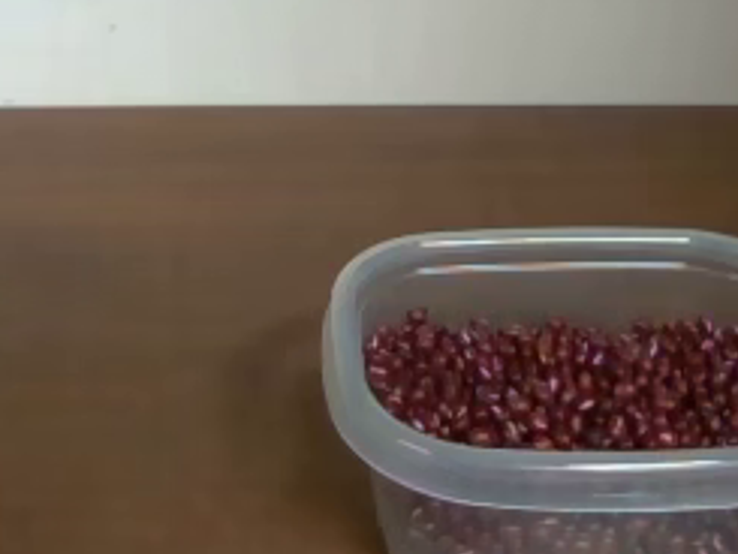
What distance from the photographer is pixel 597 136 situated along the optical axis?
59.7 cm

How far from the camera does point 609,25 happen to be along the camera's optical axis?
60.8 cm

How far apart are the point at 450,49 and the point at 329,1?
0.269ft

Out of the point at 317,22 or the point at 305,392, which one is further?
the point at 317,22

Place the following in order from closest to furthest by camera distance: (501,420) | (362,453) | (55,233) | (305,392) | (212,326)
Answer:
(362,453) → (501,420) → (305,392) → (212,326) → (55,233)

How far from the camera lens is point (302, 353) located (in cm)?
40.5

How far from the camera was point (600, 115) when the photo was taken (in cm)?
62.4

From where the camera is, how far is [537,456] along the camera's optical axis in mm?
253

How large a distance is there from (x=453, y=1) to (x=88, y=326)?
1.017ft

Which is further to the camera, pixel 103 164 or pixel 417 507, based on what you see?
pixel 103 164

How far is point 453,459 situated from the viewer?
0.252m

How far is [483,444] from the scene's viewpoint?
0.299 m

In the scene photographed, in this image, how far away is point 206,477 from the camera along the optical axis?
0.343 metres

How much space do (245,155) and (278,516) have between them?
27.4cm

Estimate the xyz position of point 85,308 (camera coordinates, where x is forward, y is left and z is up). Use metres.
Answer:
(0.423, 0.124, -0.014)

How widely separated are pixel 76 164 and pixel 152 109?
3.20 inches

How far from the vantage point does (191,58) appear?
59.6 centimetres

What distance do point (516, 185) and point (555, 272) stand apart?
0.201 m

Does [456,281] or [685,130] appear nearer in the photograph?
[456,281]

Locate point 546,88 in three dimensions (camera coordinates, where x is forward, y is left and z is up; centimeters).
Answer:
(62.9, -11.3, 12.1)

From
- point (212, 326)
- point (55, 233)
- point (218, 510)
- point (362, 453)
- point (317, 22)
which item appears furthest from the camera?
point (317, 22)

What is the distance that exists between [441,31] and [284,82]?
4.04 inches

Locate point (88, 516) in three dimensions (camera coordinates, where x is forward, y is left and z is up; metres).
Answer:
(0.325, 0.094, -0.079)
